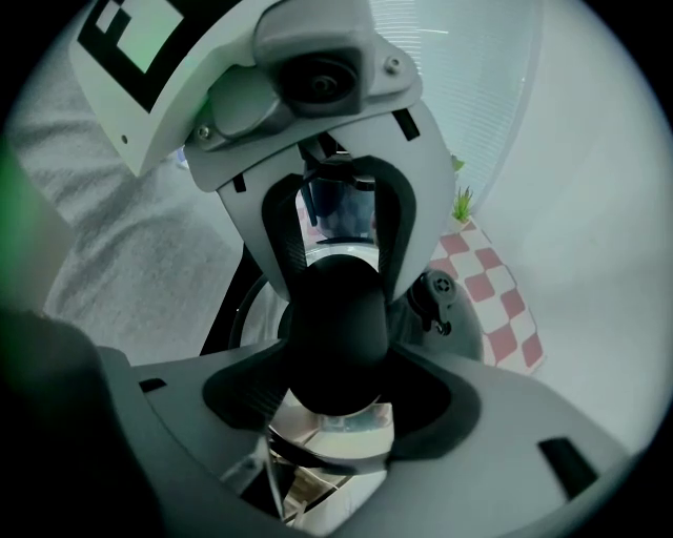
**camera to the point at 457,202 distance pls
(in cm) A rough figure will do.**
Around 35 cm

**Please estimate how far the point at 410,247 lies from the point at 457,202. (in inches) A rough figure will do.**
Around 17 in

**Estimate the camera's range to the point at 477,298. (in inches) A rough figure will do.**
Around 11 in

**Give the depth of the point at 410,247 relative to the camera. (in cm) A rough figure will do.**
Around 7 cm

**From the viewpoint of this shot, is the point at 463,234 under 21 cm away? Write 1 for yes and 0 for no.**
0

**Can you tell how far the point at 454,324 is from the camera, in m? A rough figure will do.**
Around 0.11 m

